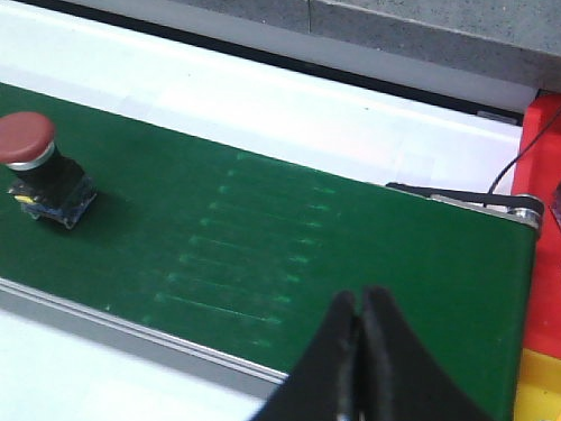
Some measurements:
<question>Would the gripper's fingertips stop short of the red button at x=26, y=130 on a forward move of 60 centimeters? (yes/no)</question>
<answer>no</answer>
<question>Tell me: right or left, which direction moves the gripper away from the red button?</question>
<answer>right</answer>
